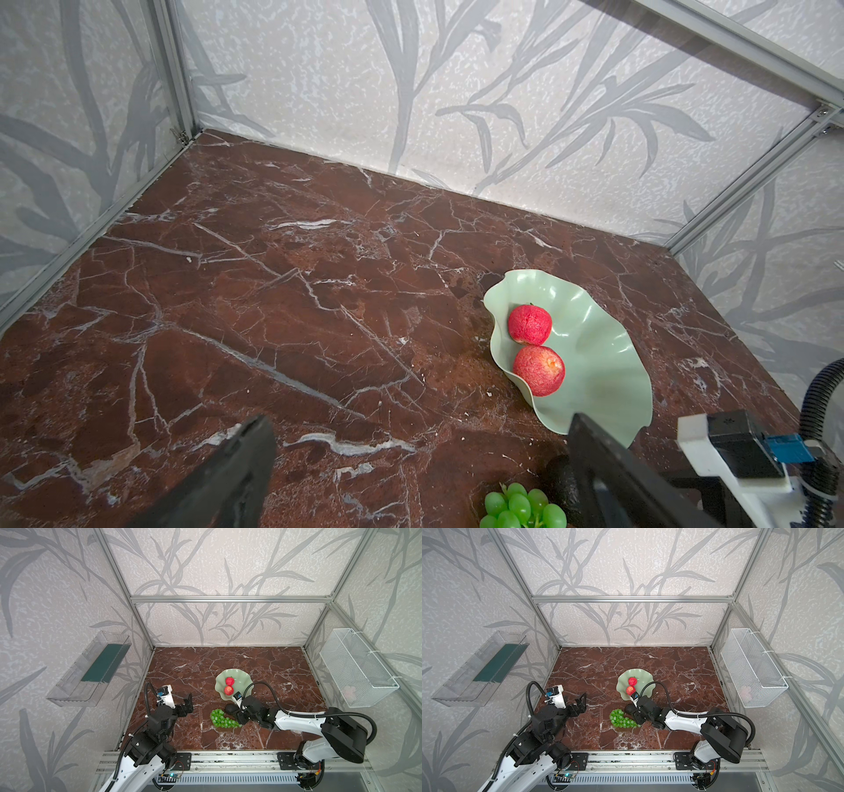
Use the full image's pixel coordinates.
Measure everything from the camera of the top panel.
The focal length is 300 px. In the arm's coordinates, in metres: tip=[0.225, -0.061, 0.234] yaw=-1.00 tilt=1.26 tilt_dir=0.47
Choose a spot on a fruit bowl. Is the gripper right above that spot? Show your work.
Fruit bowl: at (602, 380)
Spot straight below the gripper: (335, 525)
Offset right in the picture ≈ 0.328 m
Offset up in the picture ≈ 0.145 m
Picture right, in the arm's axes = (cos(yaw), sin(yaw)) = (cos(-1.00), sin(-1.00)) = (0.540, -0.841)
Picture up, in the arm's axes = (-sin(yaw), cos(yaw)) = (0.841, 0.540)
Move = offset right × picture right + offset up × picture up = 0.328 × (0.540, -0.841) + 0.145 × (0.841, 0.540) = (0.299, -0.198) m
Target = tip + move = (0.225, -0.061) + (0.299, -0.198) = (0.524, -0.259) m
Length of the move = √(0.299² + (-0.198)²) = 0.359 m
Lined up (within 0.02 m)? 0.359 ≥ 0.02, so no
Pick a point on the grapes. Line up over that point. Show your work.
Grapes: at (520, 507)
Spot straight below the gripper: (335, 525)
Offset right in the picture ≈ 0.151 m
Offset up in the picture ≈ 0.010 m
Picture right, in the arm's axes = (cos(yaw), sin(yaw)) = (cos(-1.00), sin(-1.00)) = (0.540, -0.841)
Picture up, in the arm's axes = (-sin(yaw), cos(yaw)) = (0.841, 0.540)
Move = offset right × picture right + offset up × picture up = 0.151 × (0.540, -0.841) + 0.010 × (0.841, 0.540) = (0.090, -0.122) m
Target = tip + move = (0.225, -0.061) + (0.090, -0.122) = (0.315, -0.183) m
Length of the move = √(0.090² + (-0.122)²) = 0.152 m
Lined up to begin with (within 0.02 m)? 0.152 ≥ 0.02, so no
